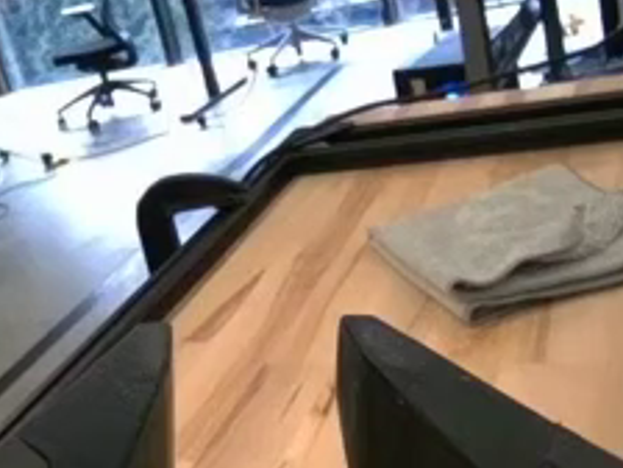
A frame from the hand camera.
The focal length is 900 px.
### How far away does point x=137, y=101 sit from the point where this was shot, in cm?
roughly 598.5 cm

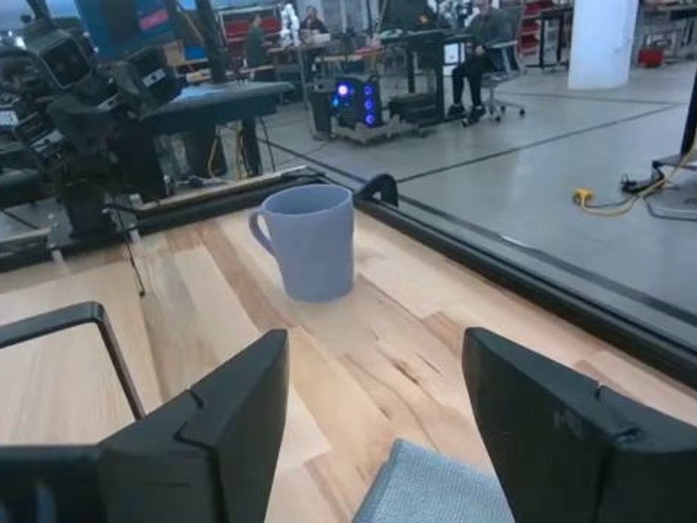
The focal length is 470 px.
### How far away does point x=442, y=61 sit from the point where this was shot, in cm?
roughly 496.3 cm

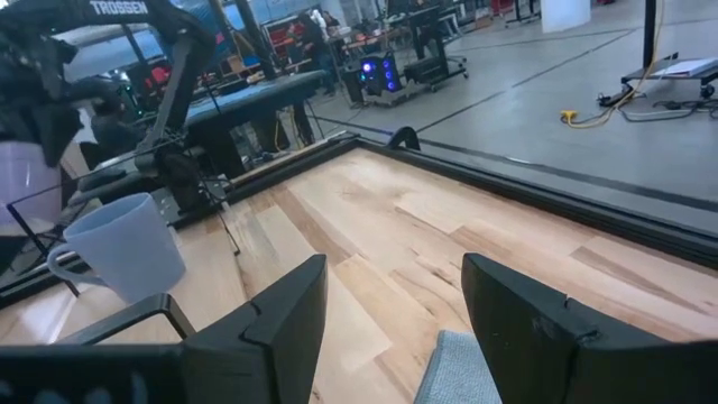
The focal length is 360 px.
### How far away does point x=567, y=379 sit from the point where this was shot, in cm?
roughly 6.0 cm

